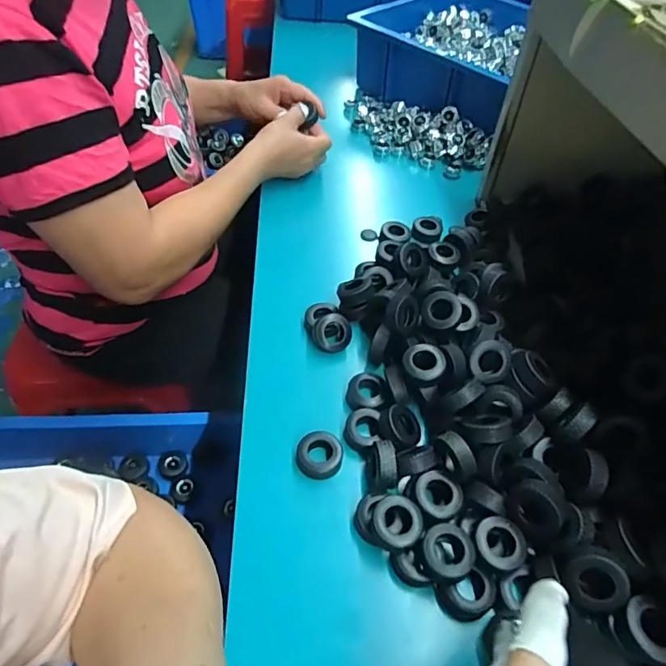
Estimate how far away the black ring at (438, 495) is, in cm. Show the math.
Endpoints: (437, 470), (437, 520)
Physical size: about 3.8 cm
Size in the image = 520 - 470 = 50 px
Focal length: about 490 px
Depth = focal length * physical size / size in the image = 490 * 3.8 / 50 = 37.2 cm
